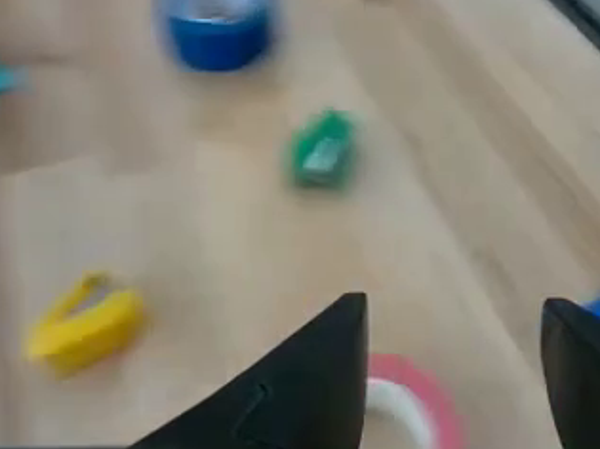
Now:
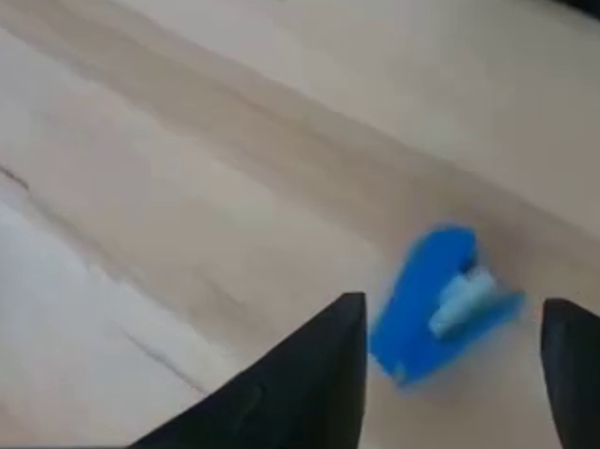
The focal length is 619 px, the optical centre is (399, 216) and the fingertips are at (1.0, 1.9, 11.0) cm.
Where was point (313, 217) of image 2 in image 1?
[559, 243]
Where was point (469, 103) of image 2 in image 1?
out of view
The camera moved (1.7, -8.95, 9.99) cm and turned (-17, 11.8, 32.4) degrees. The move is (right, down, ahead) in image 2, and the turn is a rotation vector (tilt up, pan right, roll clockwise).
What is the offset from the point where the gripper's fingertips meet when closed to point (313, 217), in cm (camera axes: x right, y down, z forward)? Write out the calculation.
Same point in image 1: (559, 243)
Lens distortion: small
Without the rotation = (559, 243) rotated by (17, -11.8, -32.4) degrees = (376, 10)
Shift in y = 10 - 217 = -207 px
Pixels from centre = 10 - 216 = -206 px
Depth = (focal length · move down - pixels from centre · move ahead) / shift = (619 · (-8.95) - (-206) · 9.99) / (-207) = (-5540.05 - (-2057.94)) / (-207) = -3482.11 / (-207) = 16.8 cm
Right of the camera = (x - centre x) · depth / focal length = (313 - 399) · 16.8 / 619 = -2.3 cm
Down from the camera = (y - centre y) · depth / focal length = (217 - 216) · 16.8 / 619 = 0.0 cm
Offset = (right, down, depth) - fingertips = (-2.3, 0.0, 16.8) - (1.0, 1.9, 11.0) = (-3.3, -1.9, 5.8) cm
If I closed now, would that point be between the fingertips? no
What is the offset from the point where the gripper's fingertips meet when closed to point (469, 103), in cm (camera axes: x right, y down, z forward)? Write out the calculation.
Same point in image 1: out of view, so can't triangulate
Estimated depth ≈ 18.4 cm
Right of the camera = (x - centre x) · depth / focal length = (469 - 399) · 18.4 / 619 = 2.1 cm
Down from the camera = (y - centre y) · depth / focal length = (103 - 216) · 18.4 / 619 = -3.4 cm
Offset = (right, down, depth) - fingertips = (2.1, -3.4, 18.4) - (1.0, 1.9, 11.0) = (1.1, -5.3, 7.4) cm
If I closed now, would that point be between the fingertips? no
